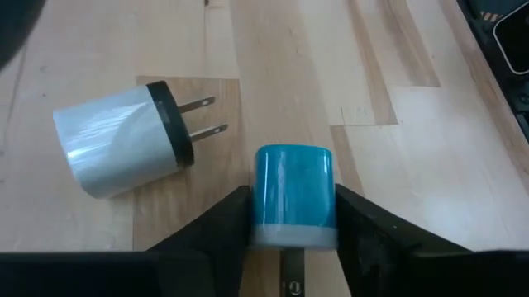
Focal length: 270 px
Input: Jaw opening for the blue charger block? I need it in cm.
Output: around 2.7 centimeters
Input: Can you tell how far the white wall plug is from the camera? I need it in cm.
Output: around 7.8 centimeters
